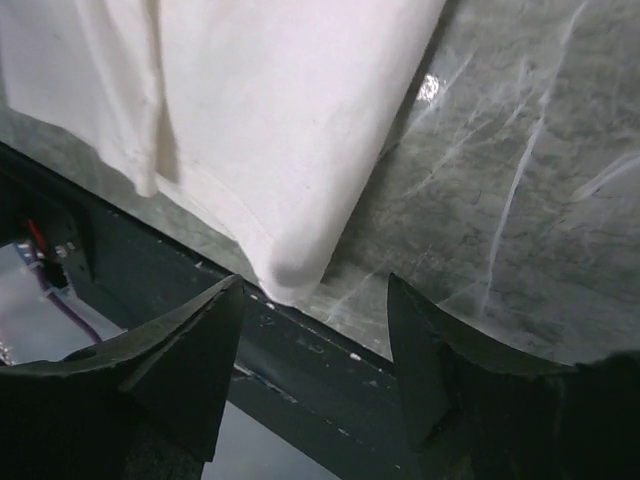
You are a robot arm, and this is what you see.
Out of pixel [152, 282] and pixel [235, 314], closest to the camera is pixel [235, 314].
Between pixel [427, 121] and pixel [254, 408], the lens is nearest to pixel [427, 121].
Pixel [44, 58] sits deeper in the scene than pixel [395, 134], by 79 mm.
